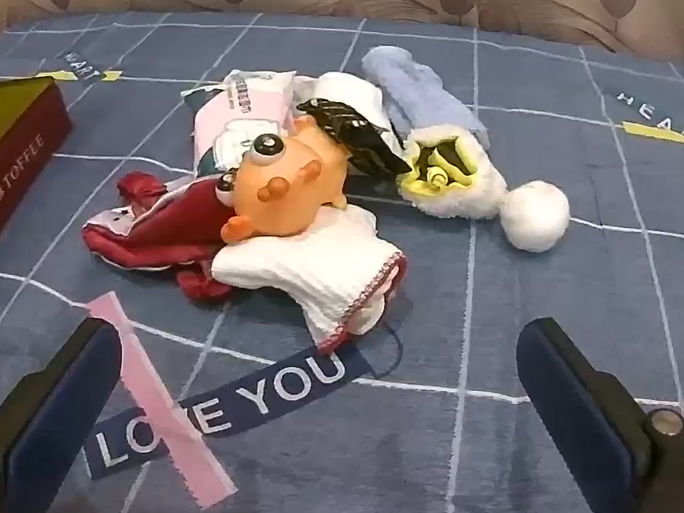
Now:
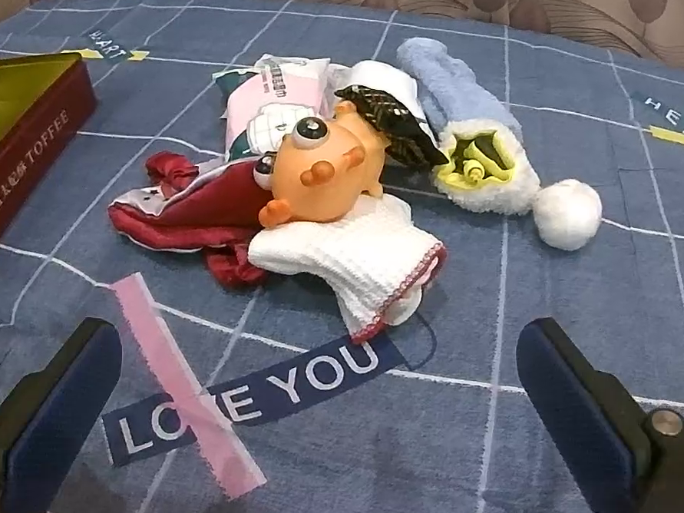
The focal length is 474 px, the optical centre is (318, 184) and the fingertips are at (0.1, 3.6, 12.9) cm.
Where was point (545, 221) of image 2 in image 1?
[512, 224]
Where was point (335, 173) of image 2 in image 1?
[290, 188]
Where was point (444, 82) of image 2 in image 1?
[407, 89]
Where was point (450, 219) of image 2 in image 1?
[416, 226]
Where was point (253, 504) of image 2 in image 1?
out of view
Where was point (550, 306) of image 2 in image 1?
[519, 308]
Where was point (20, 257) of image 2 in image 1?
[0, 280]
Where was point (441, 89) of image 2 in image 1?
[405, 96]
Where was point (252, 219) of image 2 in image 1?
[216, 235]
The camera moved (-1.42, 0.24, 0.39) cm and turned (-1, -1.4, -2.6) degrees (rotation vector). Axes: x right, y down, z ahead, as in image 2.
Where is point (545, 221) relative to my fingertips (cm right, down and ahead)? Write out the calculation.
Same point in image 1: (512, 224)
Lens distortion: too large to triangulate
Depth by eye ≈ 24.5 cm
Right of the camera ≈ 12.8 cm
Down from the camera ≈ 2.1 cm
From the fingertips = (right, down, depth) - fingertips = (12.8, 2.1, 24.5) - (0.1, 3.6, 12.9) = (12.7, -1.5, 11.6) cm
Between the fingers? no
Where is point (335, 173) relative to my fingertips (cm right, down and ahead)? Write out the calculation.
Same point in image 1: (290, 188)
Lens distortion: small
Without the rotation = (290, 188) rotated by (1, 1.4, 2.6) degrees = (302, 179)
Shift in x = 302 - 335 = -33 px
Pixels from centre = 302 - 318 = -16 px
Depth = (focal length × move right - pixels from centre × move ahead) / shift = (474 × (-1.42) - (-16) × 0.39) / (-33) = (-673.08 - (-6.24)) / (-33) = -666.84 / (-33) = 20.2 cm
Right of the camera = (x - centre x) × depth / focal length = (335 - 318) × 20.2 / 474 = 0.7 cm
Down from the camera = (y - centre y) × depth / focal length = (173 - 184) × 20.2 / 474 = -0.5 cm
From the fingertips = (right, down, depth) - fingertips = (0.7, -0.5, 20.2) - (0.1, 3.6, 12.9) = (0.6, -4.1, 7.3) cm
Between the fingers? no
